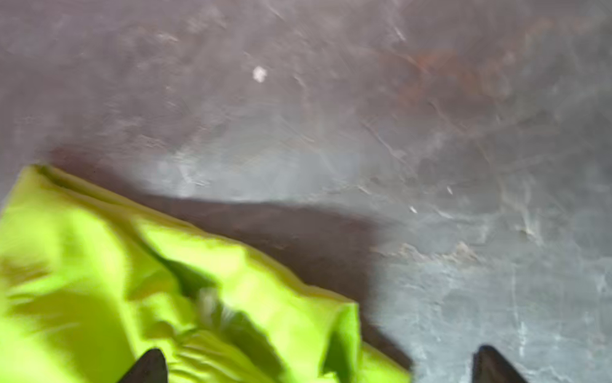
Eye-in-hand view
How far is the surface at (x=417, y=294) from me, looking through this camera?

about 19.1 cm

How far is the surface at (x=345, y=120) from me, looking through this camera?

about 20.9 cm

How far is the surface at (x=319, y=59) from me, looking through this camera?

about 21.7 cm

